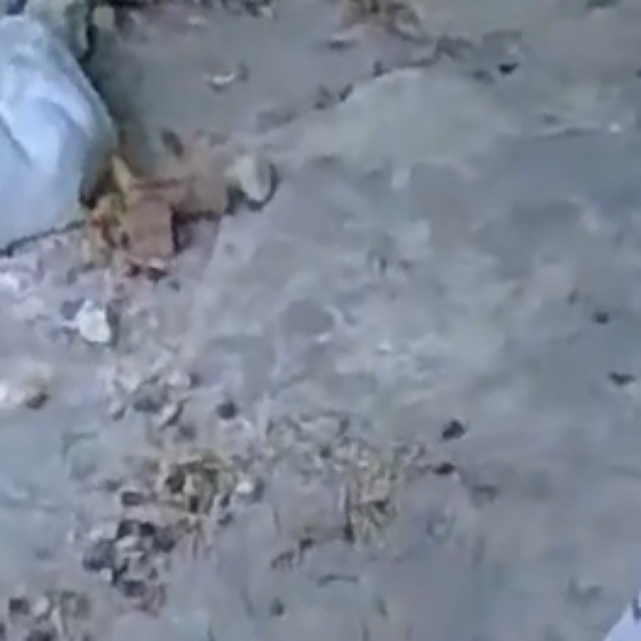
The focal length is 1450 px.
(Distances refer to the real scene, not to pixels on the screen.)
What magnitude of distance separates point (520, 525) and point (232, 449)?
25.1 centimetres

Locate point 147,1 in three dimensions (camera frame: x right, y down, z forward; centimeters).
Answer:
(-18.8, -35.1, 166.4)

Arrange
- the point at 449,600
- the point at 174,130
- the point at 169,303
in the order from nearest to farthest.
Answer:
the point at 449,600 → the point at 169,303 → the point at 174,130

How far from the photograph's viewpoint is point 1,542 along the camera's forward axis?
1167 millimetres

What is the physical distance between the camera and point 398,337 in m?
1.298

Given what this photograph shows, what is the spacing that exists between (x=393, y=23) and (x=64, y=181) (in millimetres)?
439

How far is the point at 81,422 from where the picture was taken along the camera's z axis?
4.121 feet

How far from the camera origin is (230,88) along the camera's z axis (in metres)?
1.543

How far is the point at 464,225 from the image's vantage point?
1.382m

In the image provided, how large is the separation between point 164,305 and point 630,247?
43.7cm

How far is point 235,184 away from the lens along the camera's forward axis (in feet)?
4.736

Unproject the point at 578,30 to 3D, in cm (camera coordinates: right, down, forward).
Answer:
(28.2, -31.6, 158.9)

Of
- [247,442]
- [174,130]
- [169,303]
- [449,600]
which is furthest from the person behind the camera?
[174,130]

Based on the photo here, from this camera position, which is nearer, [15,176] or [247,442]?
[247,442]

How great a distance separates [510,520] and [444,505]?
5.4 cm

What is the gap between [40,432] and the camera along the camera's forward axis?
1.252m

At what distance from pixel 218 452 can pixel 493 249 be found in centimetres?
33.3

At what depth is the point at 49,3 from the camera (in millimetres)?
1566

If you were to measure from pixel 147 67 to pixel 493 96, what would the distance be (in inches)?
14.13

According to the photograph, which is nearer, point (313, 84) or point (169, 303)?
point (169, 303)

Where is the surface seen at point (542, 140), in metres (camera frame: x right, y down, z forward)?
(0.224, -0.182, 1.467)

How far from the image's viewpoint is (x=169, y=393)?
4.158 ft

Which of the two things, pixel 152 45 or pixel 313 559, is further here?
pixel 152 45
